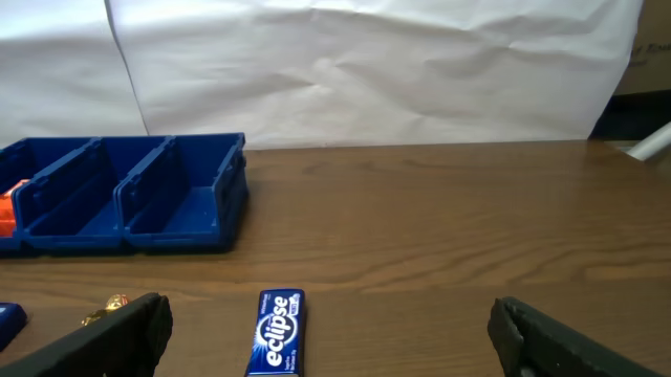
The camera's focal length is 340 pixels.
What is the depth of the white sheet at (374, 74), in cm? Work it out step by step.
Physical size ≈ 80.5 cm
Edges: (134, 74), (622, 74)
Size in the image = 622 − 134 = 488 px
Depth = focal length × physical size / size in the image = 340 × 80.5 / 488 = 56.1 cm
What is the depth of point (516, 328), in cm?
8.7
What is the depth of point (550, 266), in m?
0.352
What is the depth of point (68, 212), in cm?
39.6
